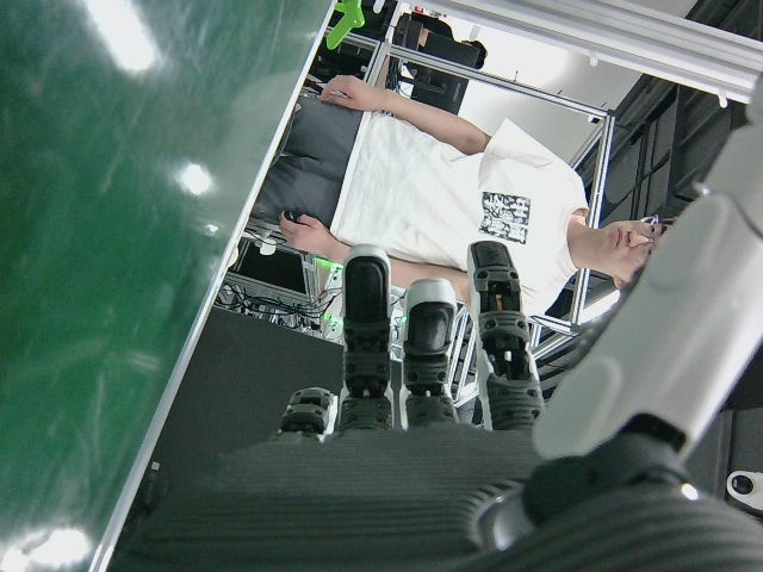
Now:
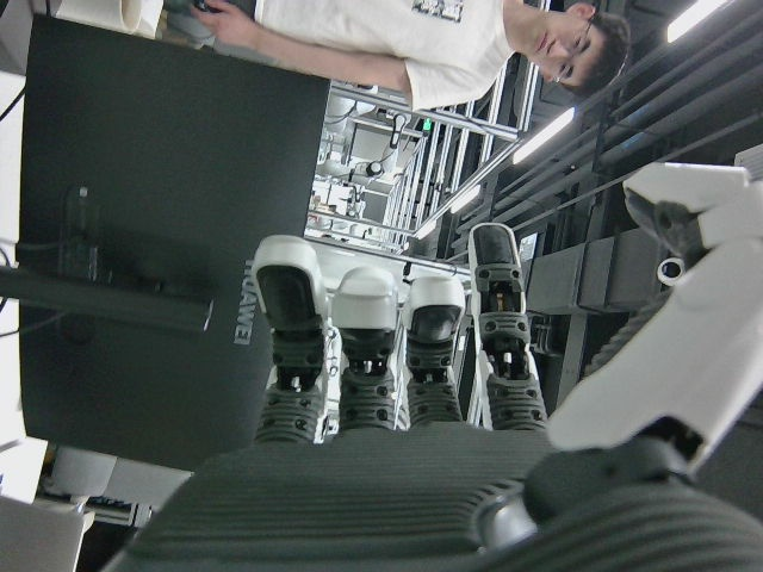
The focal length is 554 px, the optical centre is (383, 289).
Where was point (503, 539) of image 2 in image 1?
on the gripper
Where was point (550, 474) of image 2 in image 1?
on the gripper
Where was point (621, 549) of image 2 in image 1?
on the gripper
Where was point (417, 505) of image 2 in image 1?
on the gripper
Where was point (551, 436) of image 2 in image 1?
on the gripper
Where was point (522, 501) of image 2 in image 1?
on the gripper
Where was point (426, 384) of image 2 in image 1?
moved
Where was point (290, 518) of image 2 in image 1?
on the gripper
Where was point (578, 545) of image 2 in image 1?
on the gripper
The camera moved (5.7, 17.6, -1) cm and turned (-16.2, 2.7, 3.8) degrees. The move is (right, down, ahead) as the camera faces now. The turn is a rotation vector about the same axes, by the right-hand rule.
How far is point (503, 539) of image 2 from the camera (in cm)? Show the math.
Match in image 1: it moves with the camera, so can't triangulate
Depth by eye ≈ 8.6 cm
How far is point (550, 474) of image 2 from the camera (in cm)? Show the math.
Match in image 1: it moves with the camera, so can't triangulate
Depth by eye ≈ 8.7 cm
